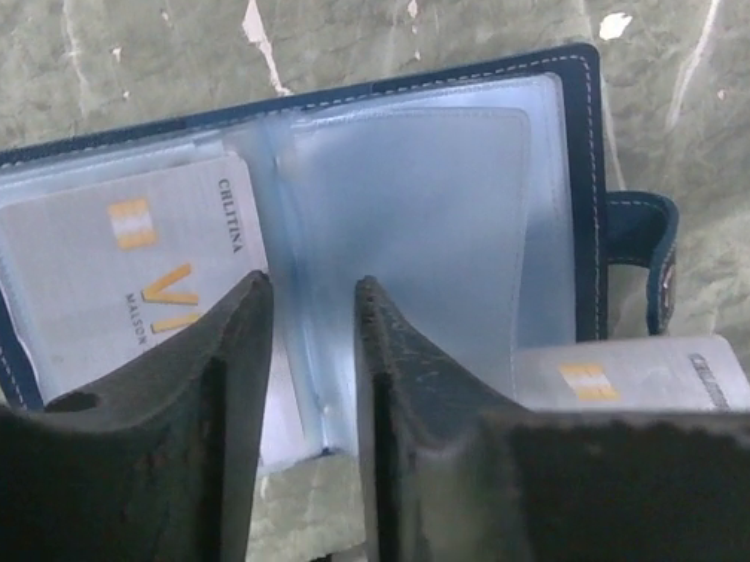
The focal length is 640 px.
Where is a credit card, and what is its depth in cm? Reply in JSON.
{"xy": [128, 250], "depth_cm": 14.4}
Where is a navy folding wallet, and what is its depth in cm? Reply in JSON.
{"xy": [417, 179], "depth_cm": 15.2}
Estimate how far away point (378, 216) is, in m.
0.155
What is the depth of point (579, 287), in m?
0.173
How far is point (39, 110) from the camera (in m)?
0.143
